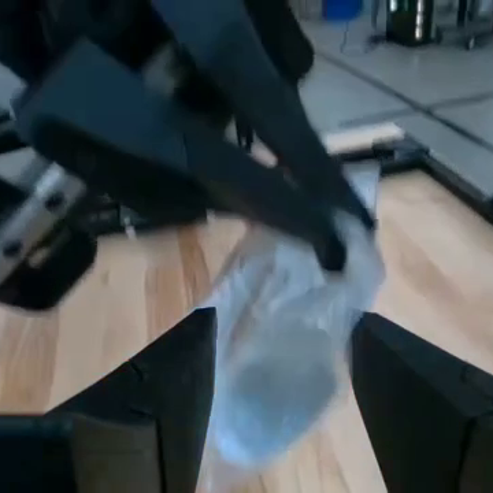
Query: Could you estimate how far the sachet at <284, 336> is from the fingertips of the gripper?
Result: 0.3 cm
